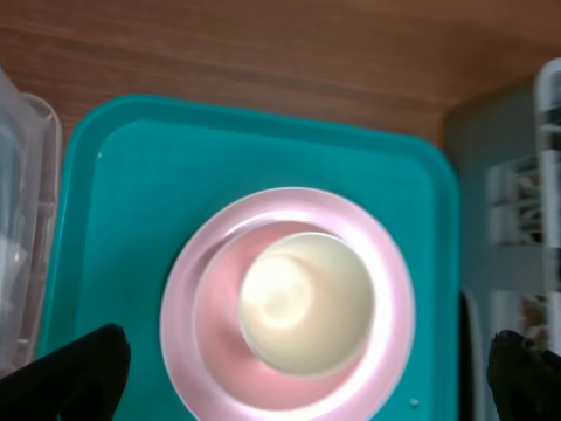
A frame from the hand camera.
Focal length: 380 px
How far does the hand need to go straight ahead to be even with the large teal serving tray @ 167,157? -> Approx. 200 mm.
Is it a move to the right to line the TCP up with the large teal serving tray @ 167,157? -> no
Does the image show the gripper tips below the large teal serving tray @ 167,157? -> Yes.
